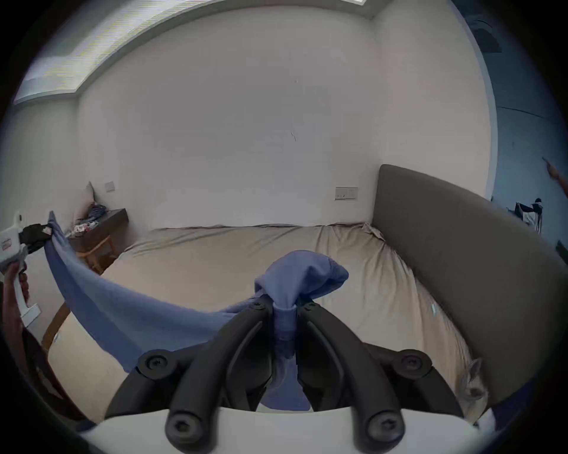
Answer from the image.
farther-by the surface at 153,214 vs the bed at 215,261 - 31.9 centimeters
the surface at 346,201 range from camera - 122.1 centimeters
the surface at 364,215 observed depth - 128.0 centimeters
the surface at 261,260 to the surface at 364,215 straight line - 90.9 centimeters
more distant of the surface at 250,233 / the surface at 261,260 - the surface at 250,233
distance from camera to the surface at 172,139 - 95.2 centimeters
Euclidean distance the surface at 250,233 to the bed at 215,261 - 35.5 centimeters
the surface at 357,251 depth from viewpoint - 94.9 centimeters
